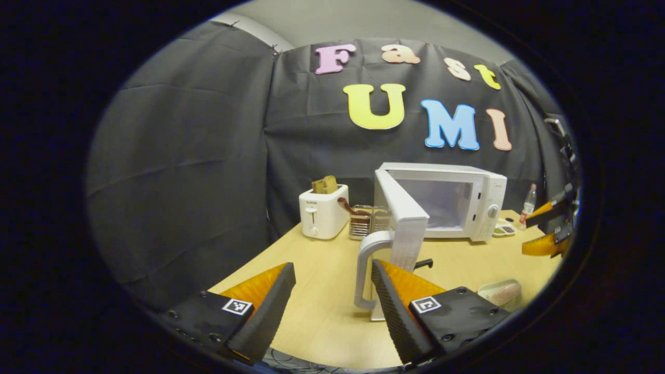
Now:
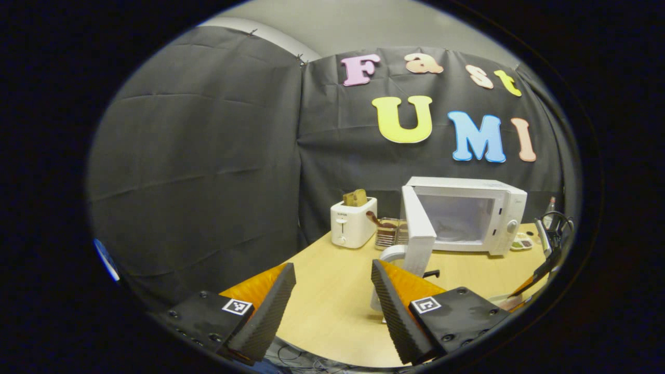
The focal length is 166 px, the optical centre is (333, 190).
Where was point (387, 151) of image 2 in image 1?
[357, 138]
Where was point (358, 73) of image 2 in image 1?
[331, 61]
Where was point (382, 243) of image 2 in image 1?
[356, 232]
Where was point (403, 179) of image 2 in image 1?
[374, 166]
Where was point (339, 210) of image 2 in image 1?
[308, 198]
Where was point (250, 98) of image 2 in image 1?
[218, 85]
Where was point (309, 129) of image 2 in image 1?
[277, 116]
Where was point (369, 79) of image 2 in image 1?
[342, 67]
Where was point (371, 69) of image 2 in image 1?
[345, 58]
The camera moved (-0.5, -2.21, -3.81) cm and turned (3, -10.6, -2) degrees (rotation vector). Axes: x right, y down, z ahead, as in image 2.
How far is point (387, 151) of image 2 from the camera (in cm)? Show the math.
In image 1: (357, 138)
Lens distortion: too large to triangulate
Depth ≈ 88.4 cm
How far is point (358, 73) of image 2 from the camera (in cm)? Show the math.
In image 1: (331, 61)
Lens distortion: too large to triangulate
Depth ≈ 85.6 cm
